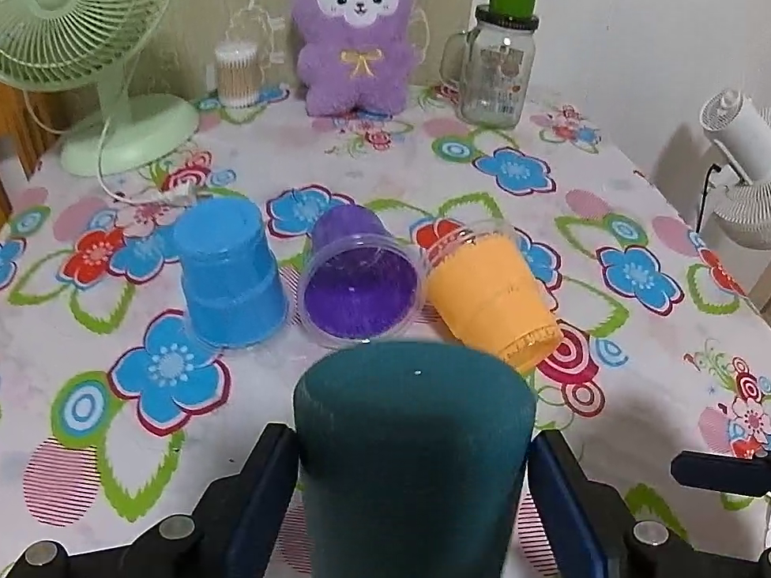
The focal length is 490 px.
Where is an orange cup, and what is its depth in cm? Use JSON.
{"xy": [481, 286], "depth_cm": 27.8}
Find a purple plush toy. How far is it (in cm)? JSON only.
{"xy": [354, 1], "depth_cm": 45.5}
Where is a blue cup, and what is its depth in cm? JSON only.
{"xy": [235, 300], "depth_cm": 26.8}
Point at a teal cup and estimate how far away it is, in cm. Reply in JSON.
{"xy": [415, 435], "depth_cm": 10.3}
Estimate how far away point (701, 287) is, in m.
0.39
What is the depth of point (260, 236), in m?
0.26
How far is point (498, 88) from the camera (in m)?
0.51
